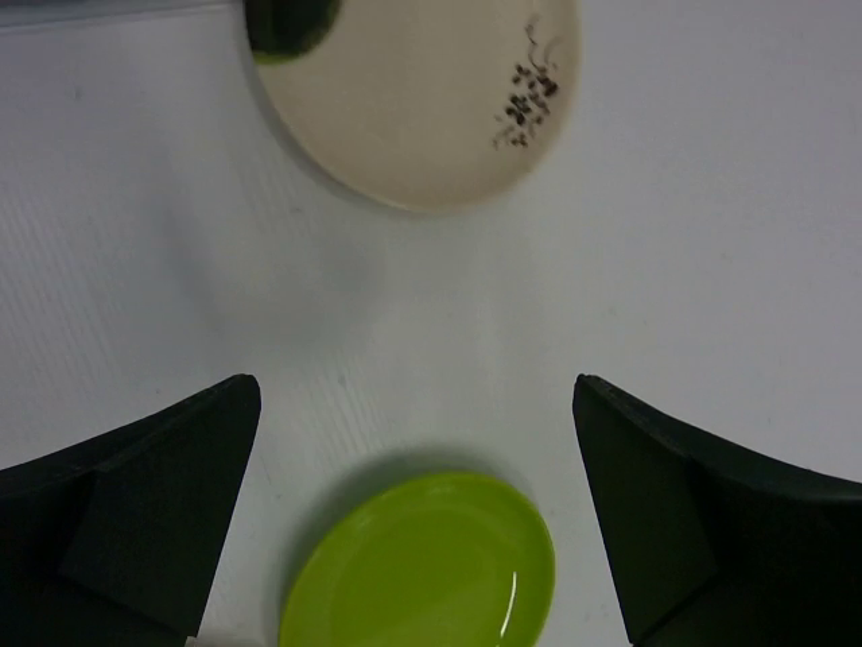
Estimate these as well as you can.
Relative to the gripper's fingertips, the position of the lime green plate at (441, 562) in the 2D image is lower.
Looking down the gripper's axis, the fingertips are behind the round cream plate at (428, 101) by 15.3 centimetres.
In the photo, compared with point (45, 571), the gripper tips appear higher.
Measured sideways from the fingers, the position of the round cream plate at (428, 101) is 0.3 centimetres to the right.
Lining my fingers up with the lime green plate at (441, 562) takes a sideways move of 0.9 centimetres to the right.
